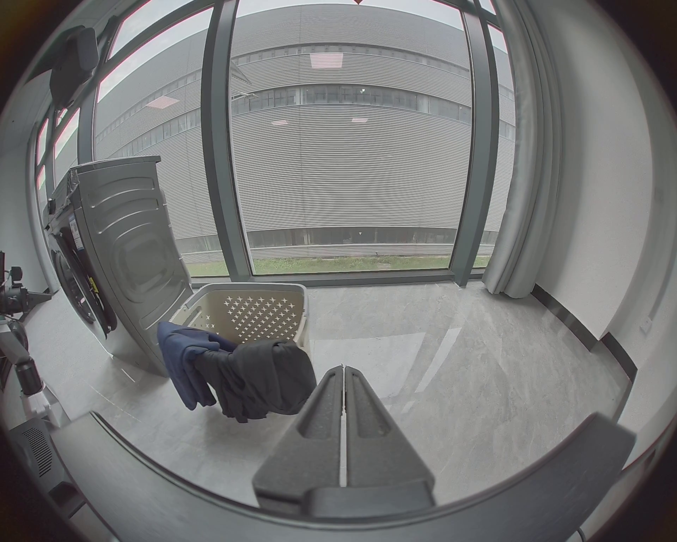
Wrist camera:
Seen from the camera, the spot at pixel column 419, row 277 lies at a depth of 119cm.
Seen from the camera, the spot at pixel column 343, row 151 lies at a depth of 88cm.
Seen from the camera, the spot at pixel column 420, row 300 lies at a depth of 103cm.
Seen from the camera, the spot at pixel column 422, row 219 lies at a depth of 108cm.
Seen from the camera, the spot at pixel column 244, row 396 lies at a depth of 37cm.
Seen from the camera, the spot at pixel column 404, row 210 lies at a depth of 105cm.
